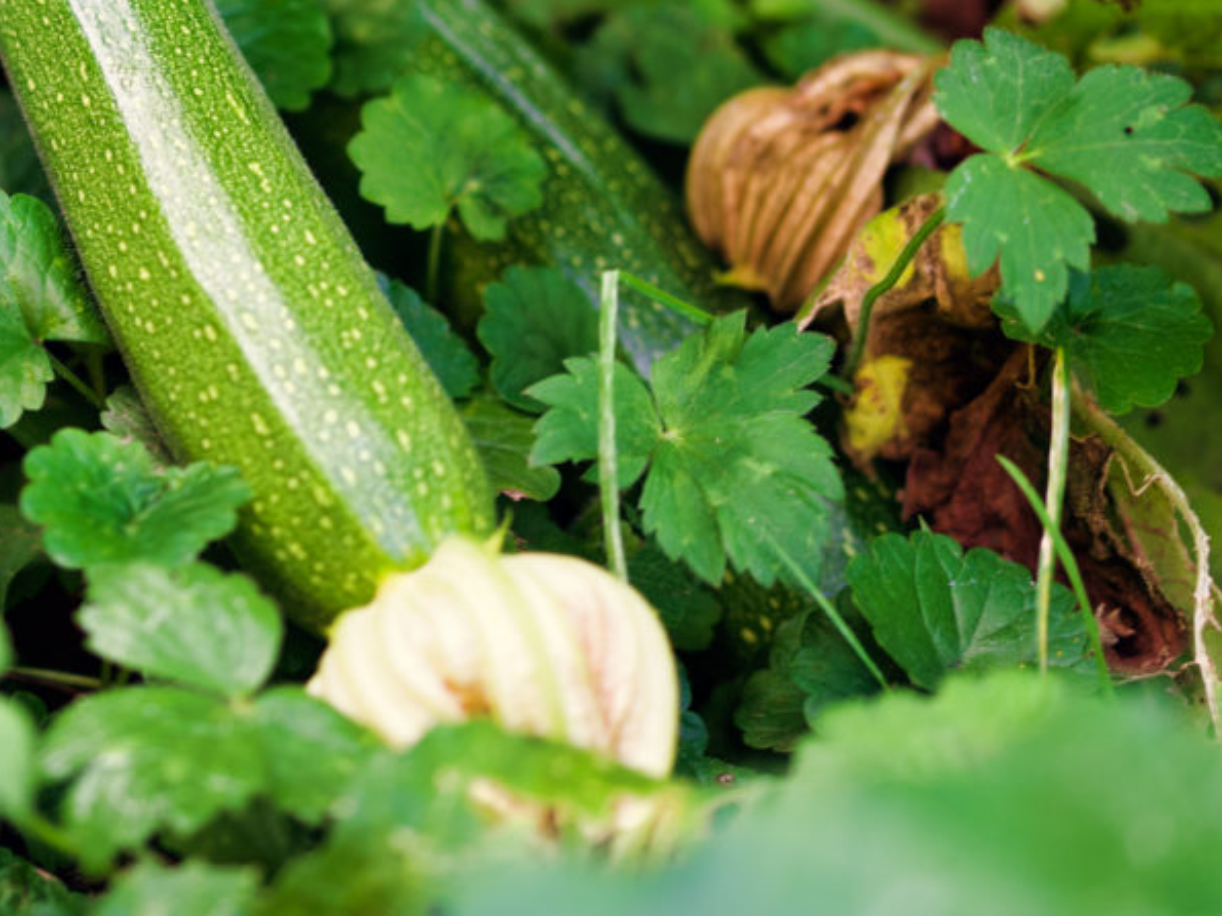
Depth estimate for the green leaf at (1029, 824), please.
28cm
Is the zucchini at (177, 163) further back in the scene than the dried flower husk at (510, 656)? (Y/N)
Y
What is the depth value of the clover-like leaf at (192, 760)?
34cm
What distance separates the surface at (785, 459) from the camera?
40cm
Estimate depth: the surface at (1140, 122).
43cm
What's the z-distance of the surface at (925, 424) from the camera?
48cm
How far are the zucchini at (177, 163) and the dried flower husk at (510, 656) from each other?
13cm
